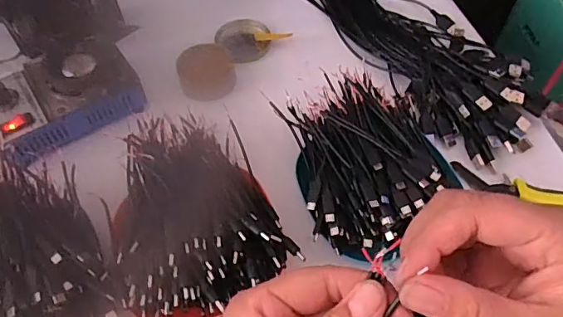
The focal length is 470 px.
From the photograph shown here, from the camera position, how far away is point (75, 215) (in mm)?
406

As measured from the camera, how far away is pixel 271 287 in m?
0.23

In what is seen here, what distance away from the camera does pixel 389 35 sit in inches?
21.33

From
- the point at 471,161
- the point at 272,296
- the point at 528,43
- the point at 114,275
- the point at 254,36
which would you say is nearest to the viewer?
the point at 272,296

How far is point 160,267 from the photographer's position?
345 millimetres

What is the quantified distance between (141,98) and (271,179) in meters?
0.18

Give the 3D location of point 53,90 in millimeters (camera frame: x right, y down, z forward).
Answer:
(-232, -69, 483)

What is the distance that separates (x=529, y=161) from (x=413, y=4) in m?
0.26

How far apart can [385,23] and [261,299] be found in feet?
1.38

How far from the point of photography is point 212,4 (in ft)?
2.01

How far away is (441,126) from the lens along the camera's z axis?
0.49 metres

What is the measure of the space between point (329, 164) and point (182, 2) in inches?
12.99

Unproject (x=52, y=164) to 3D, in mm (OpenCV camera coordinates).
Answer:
(-206, 6, 428)

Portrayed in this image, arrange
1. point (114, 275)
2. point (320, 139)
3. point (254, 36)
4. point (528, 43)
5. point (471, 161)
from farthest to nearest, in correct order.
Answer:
point (528, 43) → point (254, 36) → point (471, 161) → point (320, 139) → point (114, 275)

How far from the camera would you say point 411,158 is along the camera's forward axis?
0.40m

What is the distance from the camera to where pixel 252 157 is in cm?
44.2

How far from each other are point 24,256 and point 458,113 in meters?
0.42

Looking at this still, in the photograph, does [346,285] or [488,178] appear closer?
[346,285]

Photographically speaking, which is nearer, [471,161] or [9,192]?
[9,192]

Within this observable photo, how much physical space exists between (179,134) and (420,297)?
28.4cm

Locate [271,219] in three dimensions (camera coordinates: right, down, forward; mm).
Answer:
(-8, 52, 405)

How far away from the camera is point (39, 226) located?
0.38 meters

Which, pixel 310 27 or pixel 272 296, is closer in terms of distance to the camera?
pixel 272 296
